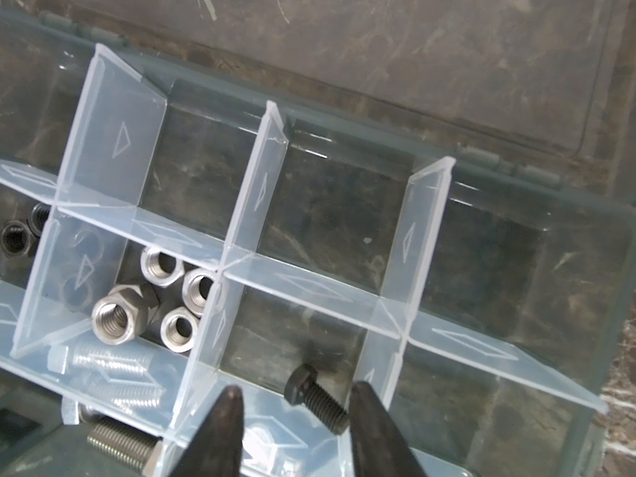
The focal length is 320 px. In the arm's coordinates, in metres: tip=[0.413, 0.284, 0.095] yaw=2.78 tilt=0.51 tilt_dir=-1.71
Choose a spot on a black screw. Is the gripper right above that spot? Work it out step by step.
Black screw: pixel (304, 392)
Spot straight below the gripper: (311, 324)
Offset right in the image ≈ -0.003 m
Offset up in the image ≈ -0.029 m
Image right, in the arm's axes = (cos(yaw), sin(yaw)) = (cos(2.78), sin(2.78)) = (-0.935, 0.354)
Image up, in the arm's axes = (-sin(yaw), cos(yaw)) = (-0.354, -0.935)
Move = offset right * image right + offset up * image up = -0.003 * (-0.935, 0.354) + (-0.029) * (-0.354, -0.935) = (0.013, 0.026) m
Goal = tip + move = (0.413, 0.284) + (0.013, 0.026) = (0.426, 0.310) m
Length of the move = sqrt(0.013^2 + 0.026^2) = 0.029 m
Lined up (within 0.02 m)? 0.029 >= 0.02, so no
